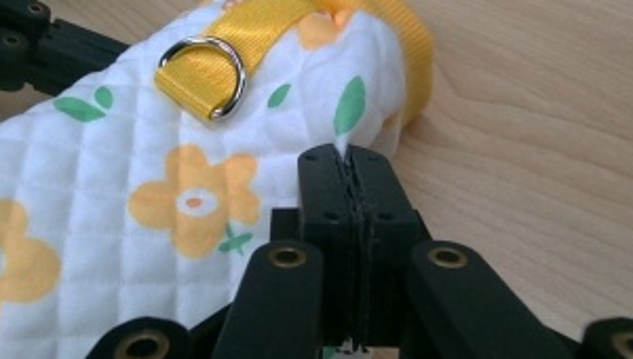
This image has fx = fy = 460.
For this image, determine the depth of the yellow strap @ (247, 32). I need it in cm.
12.2
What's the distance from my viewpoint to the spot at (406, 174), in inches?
6.4
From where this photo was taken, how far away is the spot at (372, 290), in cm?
7.6
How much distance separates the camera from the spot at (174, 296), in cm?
8.4
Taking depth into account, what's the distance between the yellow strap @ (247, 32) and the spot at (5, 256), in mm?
78
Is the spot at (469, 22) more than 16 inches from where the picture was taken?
No.
